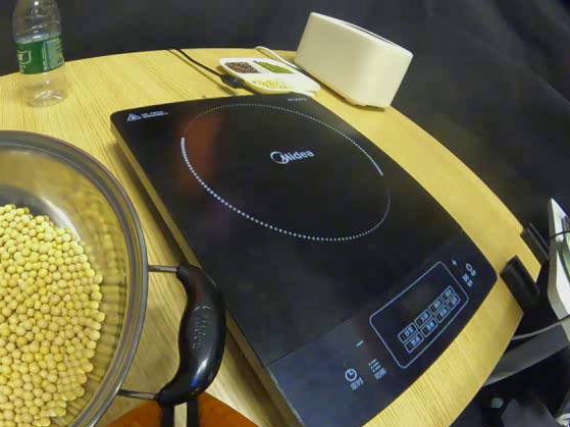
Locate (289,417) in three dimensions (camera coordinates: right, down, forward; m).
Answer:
(0.012, 0.117, 0.140)

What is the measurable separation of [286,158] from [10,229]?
0.765 feet

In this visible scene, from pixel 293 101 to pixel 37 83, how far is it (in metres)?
0.326

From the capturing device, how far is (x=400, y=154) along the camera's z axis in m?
0.483

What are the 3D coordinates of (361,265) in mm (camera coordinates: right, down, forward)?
(54, 38, 219)

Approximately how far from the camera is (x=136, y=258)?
0.458 ft

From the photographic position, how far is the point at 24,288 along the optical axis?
155 millimetres

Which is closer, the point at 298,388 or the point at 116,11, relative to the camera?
the point at 298,388

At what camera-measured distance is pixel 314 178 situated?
27.2 cm

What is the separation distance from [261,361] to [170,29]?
0.684 meters

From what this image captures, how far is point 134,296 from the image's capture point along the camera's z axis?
0.128 metres

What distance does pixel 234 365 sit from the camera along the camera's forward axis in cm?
18.5

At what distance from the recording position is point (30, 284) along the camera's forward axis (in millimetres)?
159

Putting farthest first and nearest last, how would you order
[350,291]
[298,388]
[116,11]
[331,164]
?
[116,11]
[331,164]
[350,291]
[298,388]

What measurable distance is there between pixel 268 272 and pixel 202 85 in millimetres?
407

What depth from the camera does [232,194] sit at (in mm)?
230

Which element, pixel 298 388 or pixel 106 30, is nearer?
pixel 298 388
